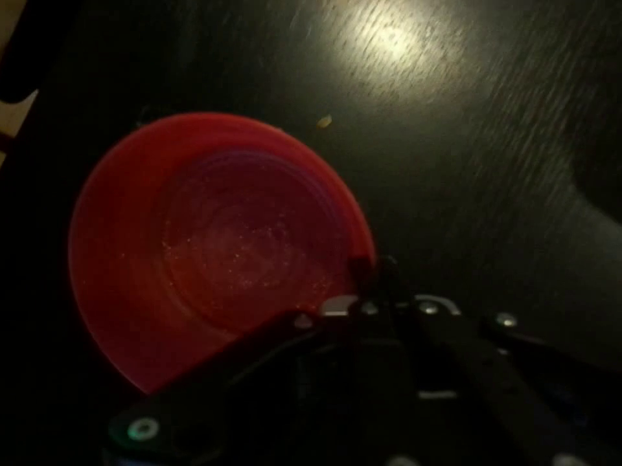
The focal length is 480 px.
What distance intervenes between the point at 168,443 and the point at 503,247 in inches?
8.35

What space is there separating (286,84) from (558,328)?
0.194m

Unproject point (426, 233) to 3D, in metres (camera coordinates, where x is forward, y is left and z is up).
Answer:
(0.257, -0.061, 0.000)

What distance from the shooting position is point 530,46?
25.7 centimetres

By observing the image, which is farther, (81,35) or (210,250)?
(81,35)

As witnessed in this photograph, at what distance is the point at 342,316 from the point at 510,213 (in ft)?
0.517

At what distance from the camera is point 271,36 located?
10.84 inches

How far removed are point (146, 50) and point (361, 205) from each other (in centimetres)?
16.1

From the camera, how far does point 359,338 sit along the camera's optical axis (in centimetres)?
11.2

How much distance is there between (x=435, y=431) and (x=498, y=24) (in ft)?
0.793

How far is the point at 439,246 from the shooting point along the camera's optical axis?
255 mm

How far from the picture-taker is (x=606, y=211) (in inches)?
9.71

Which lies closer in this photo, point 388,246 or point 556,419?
point 556,419

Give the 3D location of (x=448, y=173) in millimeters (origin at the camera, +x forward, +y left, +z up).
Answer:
(258, -73, 32)

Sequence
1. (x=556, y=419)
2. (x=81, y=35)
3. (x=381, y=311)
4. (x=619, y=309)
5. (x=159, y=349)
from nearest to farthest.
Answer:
(x=556, y=419) → (x=381, y=311) → (x=159, y=349) → (x=619, y=309) → (x=81, y=35)

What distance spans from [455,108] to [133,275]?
185 millimetres

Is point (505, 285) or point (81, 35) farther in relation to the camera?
point (81, 35)

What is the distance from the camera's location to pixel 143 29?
0.286 metres

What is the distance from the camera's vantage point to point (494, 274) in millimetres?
251

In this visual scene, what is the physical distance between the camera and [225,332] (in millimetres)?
203

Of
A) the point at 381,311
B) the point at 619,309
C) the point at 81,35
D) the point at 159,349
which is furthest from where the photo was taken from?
the point at 81,35

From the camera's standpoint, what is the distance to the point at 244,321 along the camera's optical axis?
0.203m

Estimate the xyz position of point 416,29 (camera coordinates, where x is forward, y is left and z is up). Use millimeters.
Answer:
(265, -58, 112)
